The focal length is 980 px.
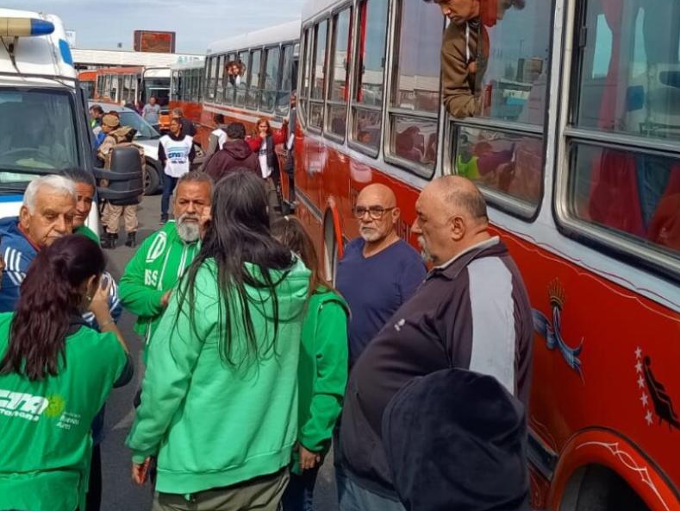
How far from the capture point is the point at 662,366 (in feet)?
8.89

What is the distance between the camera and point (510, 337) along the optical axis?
9.70ft

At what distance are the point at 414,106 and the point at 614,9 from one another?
2373 mm

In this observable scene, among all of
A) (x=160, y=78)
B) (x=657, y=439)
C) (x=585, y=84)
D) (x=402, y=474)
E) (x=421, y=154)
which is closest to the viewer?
(x=402, y=474)

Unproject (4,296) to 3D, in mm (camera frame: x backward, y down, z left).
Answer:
(-3830, 163, 1328)

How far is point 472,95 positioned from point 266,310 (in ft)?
6.04

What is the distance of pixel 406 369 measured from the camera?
3123 millimetres

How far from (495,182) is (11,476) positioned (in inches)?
89.5

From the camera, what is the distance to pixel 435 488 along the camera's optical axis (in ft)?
6.25

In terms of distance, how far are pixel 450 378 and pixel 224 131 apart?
36.0ft

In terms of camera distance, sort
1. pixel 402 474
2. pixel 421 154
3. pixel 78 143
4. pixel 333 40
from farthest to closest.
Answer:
pixel 333 40 > pixel 78 143 > pixel 421 154 > pixel 402 474

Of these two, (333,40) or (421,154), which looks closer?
(421,154)

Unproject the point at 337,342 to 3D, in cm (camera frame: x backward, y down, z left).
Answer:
(-355, 31, 1)

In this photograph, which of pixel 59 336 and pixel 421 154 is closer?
pixel 59 336

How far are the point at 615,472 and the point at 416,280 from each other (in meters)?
1.35

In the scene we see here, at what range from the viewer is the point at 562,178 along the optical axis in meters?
3.48

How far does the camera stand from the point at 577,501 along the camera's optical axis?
3.21m

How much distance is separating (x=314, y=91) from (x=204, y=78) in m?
15.8

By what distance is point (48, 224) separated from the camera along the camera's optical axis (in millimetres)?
3986

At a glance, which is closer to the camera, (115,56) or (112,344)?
(112,344)

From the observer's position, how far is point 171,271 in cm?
392

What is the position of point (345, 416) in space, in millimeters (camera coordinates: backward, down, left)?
(-3446, 559, -17)

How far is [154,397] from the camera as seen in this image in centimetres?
306
